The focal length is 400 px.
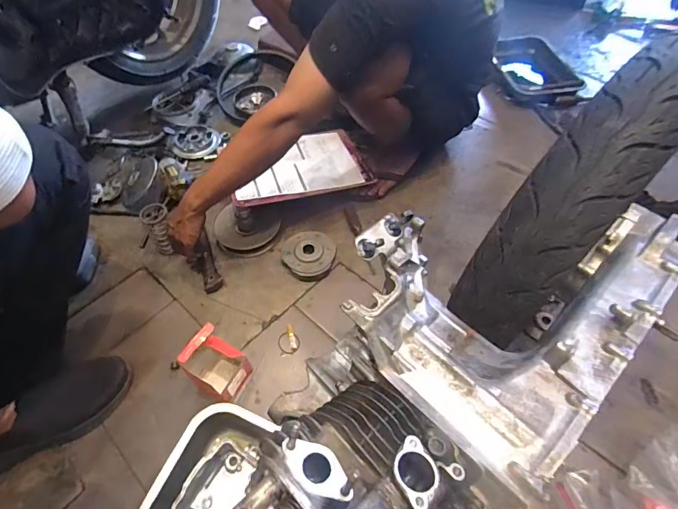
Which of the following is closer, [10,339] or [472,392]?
[472,392]

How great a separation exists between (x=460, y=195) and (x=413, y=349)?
72.2 cm

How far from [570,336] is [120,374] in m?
0.704

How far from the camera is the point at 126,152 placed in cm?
105.3

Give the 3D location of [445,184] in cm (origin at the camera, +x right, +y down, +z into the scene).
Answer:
(26.4, -17.6, 103.7)

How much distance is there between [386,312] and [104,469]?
23.14 inches

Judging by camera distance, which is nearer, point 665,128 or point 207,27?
point 665,128

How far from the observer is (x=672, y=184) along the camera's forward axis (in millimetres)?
986

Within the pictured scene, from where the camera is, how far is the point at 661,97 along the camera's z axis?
0.376 metres

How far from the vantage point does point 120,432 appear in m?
0.666

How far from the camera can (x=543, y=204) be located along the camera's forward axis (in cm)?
40.3

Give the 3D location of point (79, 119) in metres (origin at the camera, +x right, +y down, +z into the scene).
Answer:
(-0.689, -0.357, 1.001)

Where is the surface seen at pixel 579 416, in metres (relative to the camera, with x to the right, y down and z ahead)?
(0.198, 0.135, 0.349)

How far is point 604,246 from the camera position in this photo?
1.668 ft

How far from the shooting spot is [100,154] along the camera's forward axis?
1033 mm

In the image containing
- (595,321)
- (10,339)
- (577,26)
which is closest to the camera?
(595,321)

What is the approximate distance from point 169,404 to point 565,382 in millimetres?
620

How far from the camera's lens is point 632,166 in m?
0.378

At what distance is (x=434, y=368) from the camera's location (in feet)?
1.240

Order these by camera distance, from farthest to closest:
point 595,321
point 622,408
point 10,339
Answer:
point 622,408 > point 10,339 > point 595,321

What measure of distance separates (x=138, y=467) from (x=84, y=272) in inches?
16.38

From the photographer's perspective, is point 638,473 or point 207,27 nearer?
point 638,473

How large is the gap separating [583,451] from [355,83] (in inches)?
27.40
